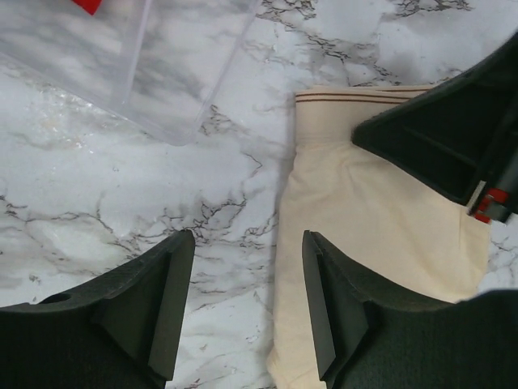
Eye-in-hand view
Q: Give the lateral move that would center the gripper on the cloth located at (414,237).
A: That's 13.0 cm right.
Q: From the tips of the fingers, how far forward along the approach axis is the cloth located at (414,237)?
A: 5.7 cm forward.
